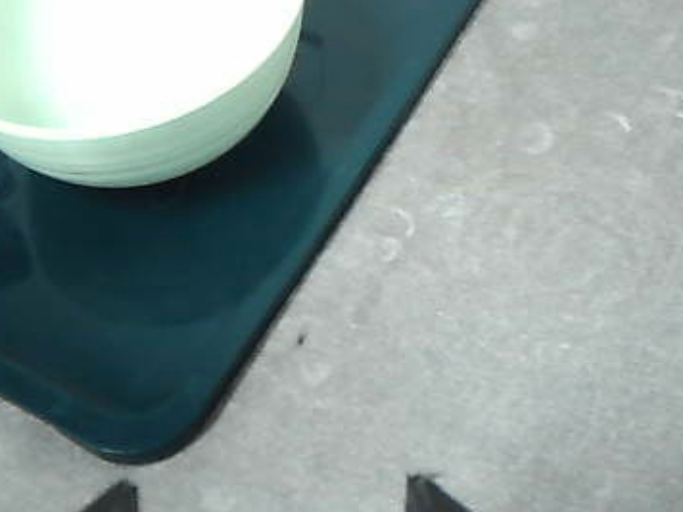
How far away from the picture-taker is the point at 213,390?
268 millimetres

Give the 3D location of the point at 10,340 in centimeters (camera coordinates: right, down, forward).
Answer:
(-11.2, 2.9, 28.6)

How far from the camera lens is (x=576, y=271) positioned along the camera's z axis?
29.6 centimetres

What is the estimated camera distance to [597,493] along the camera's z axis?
0.254 metres

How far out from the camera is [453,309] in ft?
0.950

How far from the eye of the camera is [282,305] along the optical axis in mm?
293

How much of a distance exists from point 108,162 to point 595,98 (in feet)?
0.602

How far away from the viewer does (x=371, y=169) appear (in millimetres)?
324

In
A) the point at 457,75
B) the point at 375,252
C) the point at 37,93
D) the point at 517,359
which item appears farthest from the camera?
the point at 457,75

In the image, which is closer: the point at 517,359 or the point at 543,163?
the point at 517,359

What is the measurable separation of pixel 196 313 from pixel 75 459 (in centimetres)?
6.1

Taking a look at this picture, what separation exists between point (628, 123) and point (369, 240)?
0.105 m

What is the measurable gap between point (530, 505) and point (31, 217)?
0.659 ft

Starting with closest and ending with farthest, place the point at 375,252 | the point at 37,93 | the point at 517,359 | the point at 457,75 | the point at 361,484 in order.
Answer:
the point at 361,484 → the point at 517,359 → the point at 375,252 → the point at 37,93 → the point at 457,75

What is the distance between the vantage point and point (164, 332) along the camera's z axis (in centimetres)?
28.4

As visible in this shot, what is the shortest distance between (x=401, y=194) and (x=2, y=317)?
0.147 meters

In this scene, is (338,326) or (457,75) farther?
(457,75)

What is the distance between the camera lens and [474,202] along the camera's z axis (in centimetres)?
31.4

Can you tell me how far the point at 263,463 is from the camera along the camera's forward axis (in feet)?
0.860

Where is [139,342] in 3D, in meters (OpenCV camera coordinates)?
(-0.067, 0.029, 0.283)

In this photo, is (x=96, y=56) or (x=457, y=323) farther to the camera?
(x=96, y=56)

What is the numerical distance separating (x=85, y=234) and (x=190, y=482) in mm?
104

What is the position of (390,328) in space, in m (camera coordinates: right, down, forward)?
(0.016, 0.024, 0.286)
